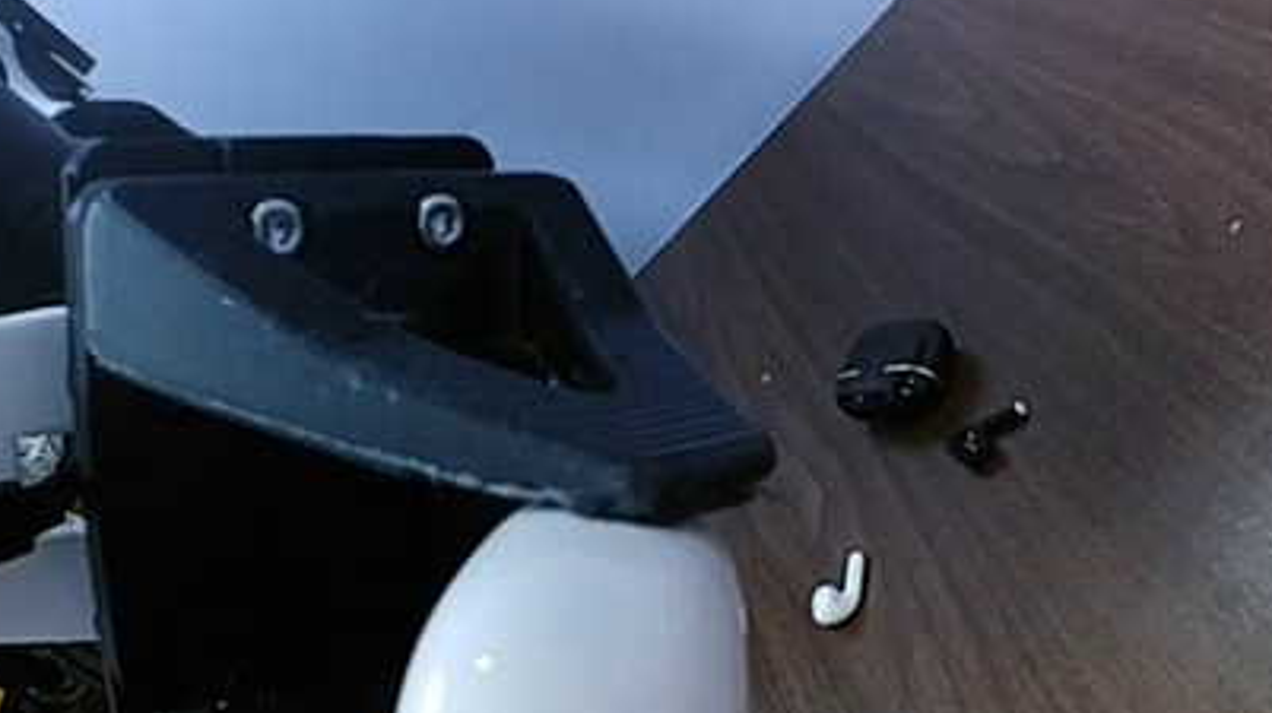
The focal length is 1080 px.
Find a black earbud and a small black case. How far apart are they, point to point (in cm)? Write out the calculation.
Black earbud: pixel (988, 429), depth: about 38.1 cm
Small black case: pixel (899, 369), depth: about 41.6 cm
Offset in the image plane: about 3.2 cm
Depth offset = 41.6 - 38.1 = 3.5 cm
Straight-line distance = sqrt(offset in the image plane^2 + depth offset^2) = sqrt(3.2^2 + 3.5^2) = 4.7 cm
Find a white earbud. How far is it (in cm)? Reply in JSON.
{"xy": [832, 597], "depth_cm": 38.1}
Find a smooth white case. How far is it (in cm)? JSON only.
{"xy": [566, 673], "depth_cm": 6.4}
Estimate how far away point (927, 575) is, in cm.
36.1
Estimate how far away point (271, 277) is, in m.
0.102
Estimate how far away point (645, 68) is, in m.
0.720
